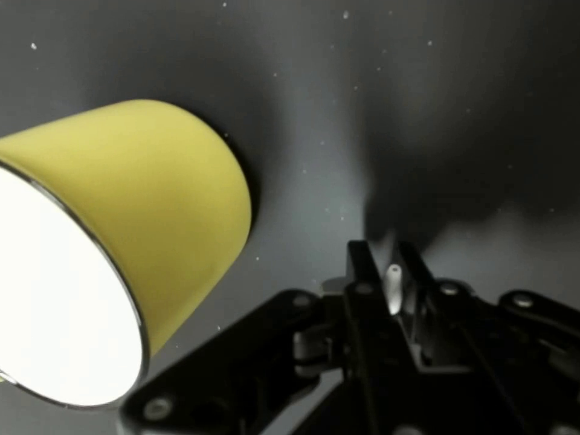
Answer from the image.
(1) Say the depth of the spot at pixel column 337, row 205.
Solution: around 18.9 centimetres
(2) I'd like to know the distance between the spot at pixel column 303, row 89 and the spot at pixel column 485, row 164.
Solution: around 7.4 centimetres
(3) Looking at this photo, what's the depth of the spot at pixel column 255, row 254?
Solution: around 21.6 centimetres
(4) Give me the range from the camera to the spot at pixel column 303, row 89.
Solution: around 17.1 centimetres
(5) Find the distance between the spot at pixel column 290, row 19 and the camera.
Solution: around 16.2 centimetres
